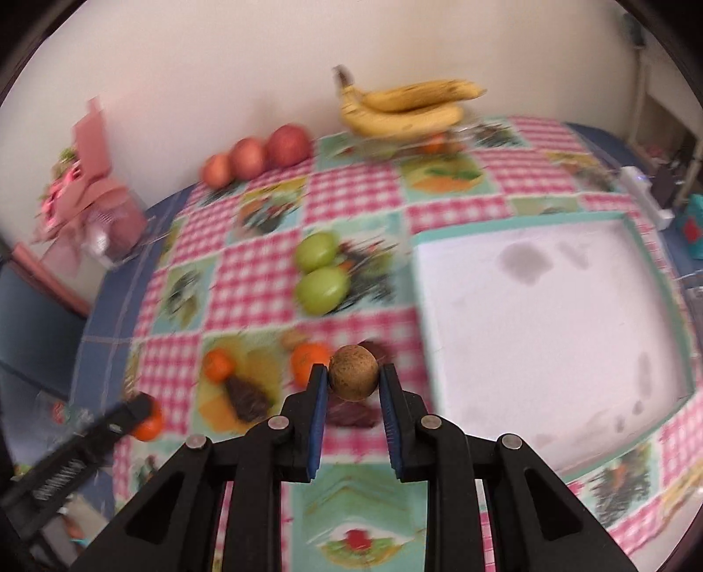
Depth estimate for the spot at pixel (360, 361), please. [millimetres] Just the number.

117

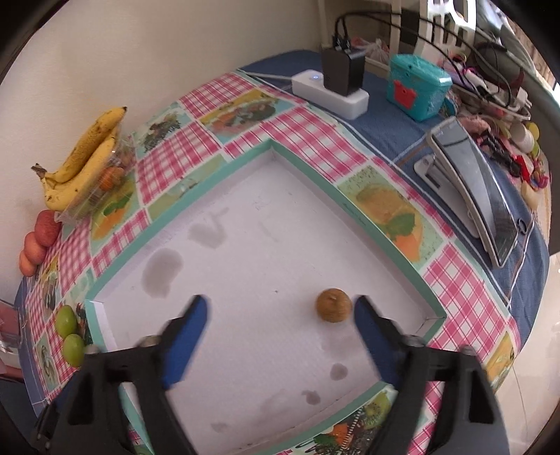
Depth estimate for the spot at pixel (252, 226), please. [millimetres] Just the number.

200

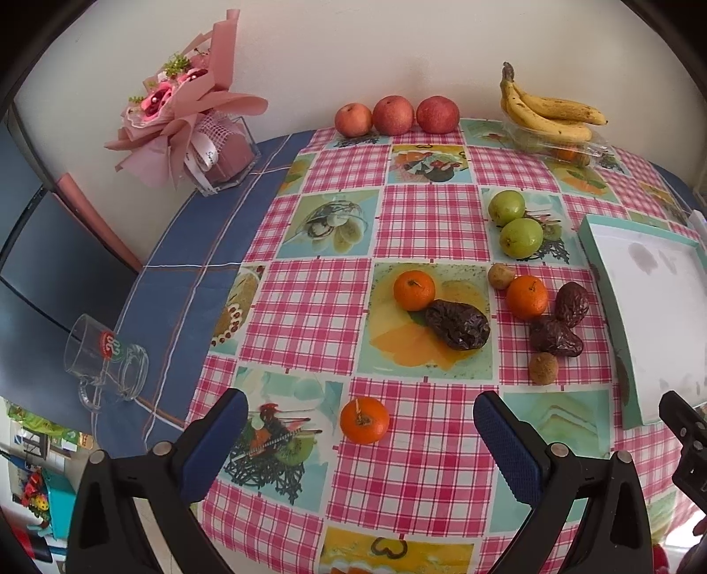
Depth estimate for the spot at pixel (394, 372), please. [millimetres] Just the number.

217

